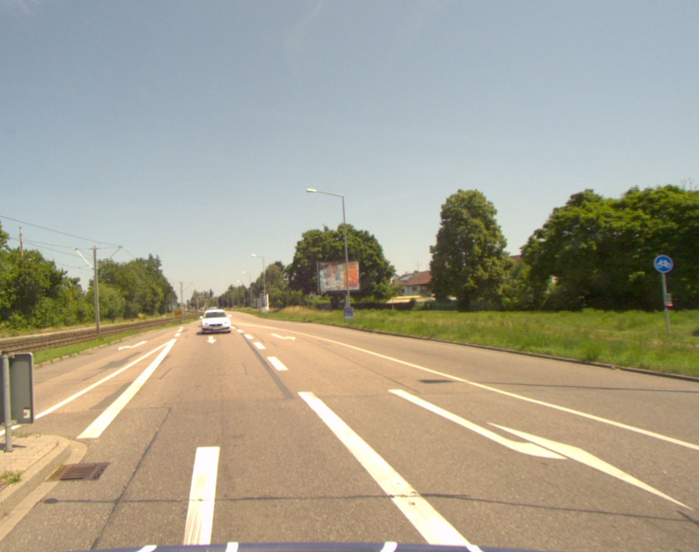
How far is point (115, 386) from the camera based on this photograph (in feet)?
31.8

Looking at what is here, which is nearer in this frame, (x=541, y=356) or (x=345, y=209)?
(x=541, y=356)

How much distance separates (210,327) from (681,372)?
2101cm

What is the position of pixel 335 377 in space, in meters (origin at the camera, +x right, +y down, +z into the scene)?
(-0.40, 2.32, 10.71)

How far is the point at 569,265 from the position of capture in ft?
142

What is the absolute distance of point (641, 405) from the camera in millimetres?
8445

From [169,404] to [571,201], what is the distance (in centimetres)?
4947

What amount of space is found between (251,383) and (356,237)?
70.4 meters

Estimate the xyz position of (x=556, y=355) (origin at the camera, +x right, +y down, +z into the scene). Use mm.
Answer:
(5190, 2172, 14077)

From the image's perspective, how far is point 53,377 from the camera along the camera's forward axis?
1140 centimetres

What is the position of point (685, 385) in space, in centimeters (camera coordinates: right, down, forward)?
(599, 210, 1043)

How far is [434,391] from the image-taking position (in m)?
9.24

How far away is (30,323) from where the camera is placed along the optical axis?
41780mm

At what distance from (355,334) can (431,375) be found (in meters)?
14.9

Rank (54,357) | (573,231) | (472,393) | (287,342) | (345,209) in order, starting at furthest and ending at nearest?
(573,231), (345,209), (287,342), (54,357), (472,393)

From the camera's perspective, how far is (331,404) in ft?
25.6

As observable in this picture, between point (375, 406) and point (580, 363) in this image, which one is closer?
point (375, 406)

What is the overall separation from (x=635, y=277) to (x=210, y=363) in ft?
122

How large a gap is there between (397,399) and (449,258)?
5390cm

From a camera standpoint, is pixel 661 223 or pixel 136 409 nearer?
pixel 136 409

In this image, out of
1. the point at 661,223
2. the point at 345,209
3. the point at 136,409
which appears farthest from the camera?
the point at 661,223

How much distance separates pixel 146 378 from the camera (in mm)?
10655

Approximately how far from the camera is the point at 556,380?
10944mm
